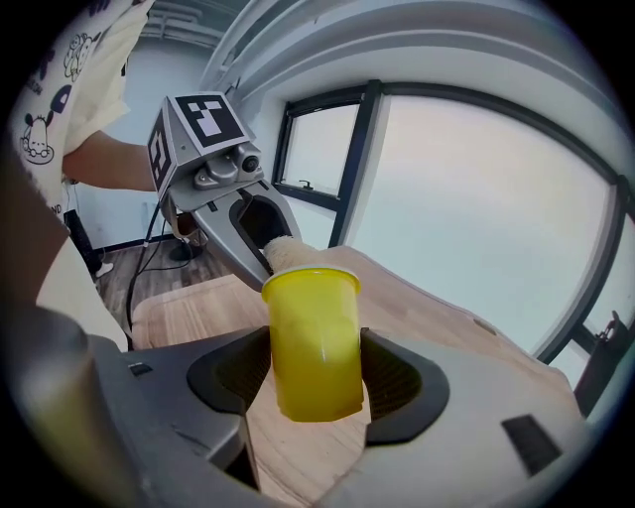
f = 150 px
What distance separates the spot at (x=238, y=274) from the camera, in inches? 4.7 in
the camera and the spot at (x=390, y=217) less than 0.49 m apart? no
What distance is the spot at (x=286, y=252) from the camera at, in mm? 119 mm
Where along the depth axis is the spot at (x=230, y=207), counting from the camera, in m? 0.119 m
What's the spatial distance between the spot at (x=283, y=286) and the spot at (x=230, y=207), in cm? 9.1 cm
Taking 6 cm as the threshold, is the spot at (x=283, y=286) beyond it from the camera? yes
